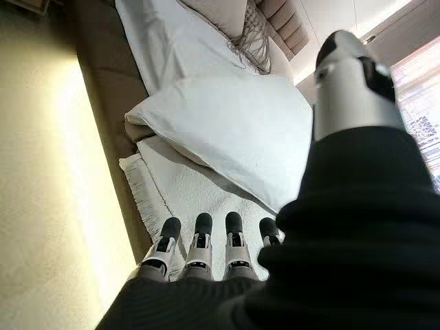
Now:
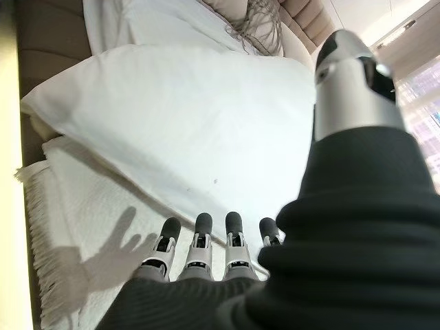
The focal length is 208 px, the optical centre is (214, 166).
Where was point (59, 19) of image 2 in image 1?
[114, 42]
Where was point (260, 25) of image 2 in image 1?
[254, 41]
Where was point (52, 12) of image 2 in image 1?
[108, 36]
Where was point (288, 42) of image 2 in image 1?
[273, 54]
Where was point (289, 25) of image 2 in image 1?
[273, 37]
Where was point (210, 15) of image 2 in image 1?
[215, 34]
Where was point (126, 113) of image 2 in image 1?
[201, 122]
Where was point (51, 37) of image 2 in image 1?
[113, 58]
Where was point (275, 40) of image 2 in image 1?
[264, 53]
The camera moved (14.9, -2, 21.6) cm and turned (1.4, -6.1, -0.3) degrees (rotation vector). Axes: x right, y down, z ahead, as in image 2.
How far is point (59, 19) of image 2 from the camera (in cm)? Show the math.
Match in image 1: (114, 42)
Lens distortion: small
Corrected for the turn = (114, 42) rotated by (-1.4, 6.1, 0.3) degrees = (142, 53)
Disparity in x = 142 - 59 = 83 px
Pixels from centre = 142 - 214 = -72 px
Depth = (focal length * move right - pixels from centre * move ahead) / disparity = (208 * 14.9 - (-72) * 21.6) / 83 = (3099.2 - (-1555.2)) / 83 = 4654.4 / 83 = 56.1 cm
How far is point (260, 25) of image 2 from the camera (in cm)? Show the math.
Match in image 1: (254, 41)
Lens distortion: small
Corrected for the turn = (254, 41) rotated by (-1.4, 6.1, 0.3) degrees = (277, 45)
Disparity in y = 45 - 25 = 20 px
Pixels from centre = 45 - 166 = -121 px
Depth = (focal length * move down - pixels from centre * move ahead) / disparity = (208 * (-2) - (-121) * 21.6) / 20 = (-416 - (-2613.6)) / 20 = 2197.6 / 20 = 109.9 cm
